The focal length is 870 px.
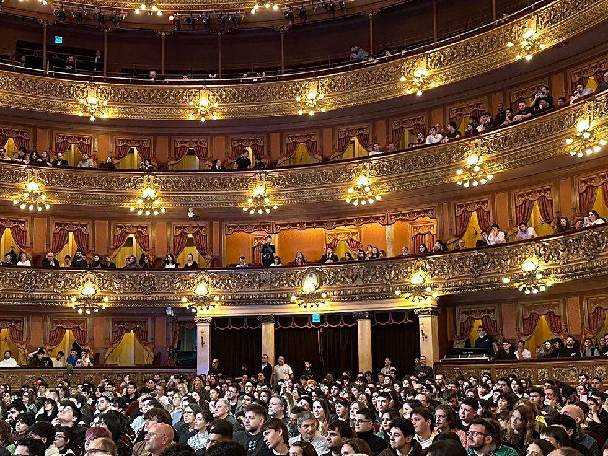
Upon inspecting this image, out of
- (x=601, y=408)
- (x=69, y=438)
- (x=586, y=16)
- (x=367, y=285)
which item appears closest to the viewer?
(x=69, y=438)

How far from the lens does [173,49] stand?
29.5 metres

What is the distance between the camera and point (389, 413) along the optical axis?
8.28 m

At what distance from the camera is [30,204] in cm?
2489

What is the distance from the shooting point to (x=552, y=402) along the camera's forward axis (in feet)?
39.1

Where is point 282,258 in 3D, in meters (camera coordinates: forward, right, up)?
(27.29, -0.68, -0.97)

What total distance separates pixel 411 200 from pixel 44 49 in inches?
479

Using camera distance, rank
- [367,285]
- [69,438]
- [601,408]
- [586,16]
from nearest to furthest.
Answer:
[69,438]
[601,408]
[586,16]
[367,285]

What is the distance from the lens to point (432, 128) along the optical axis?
25351 mm

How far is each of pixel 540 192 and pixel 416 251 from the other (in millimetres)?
3860

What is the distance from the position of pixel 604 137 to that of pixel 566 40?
2899mm

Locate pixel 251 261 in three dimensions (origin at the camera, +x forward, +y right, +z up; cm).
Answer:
(2727, -167, -106)

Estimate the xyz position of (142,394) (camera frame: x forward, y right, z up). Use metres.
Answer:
(16.48, -3.09, -3.19)

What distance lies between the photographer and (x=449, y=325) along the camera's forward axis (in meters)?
24.5

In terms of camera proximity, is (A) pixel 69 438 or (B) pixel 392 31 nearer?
(A) pixel 69 438

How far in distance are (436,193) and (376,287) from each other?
3.21m

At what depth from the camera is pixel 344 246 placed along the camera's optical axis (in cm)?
2674

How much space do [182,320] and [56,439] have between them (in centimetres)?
1881

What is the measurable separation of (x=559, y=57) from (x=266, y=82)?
8.38 meters

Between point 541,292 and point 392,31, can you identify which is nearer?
point 541,292

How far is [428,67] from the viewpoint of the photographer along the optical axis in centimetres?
2405

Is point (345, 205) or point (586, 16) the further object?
point (345, 205)

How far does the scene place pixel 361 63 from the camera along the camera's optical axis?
2559 cm
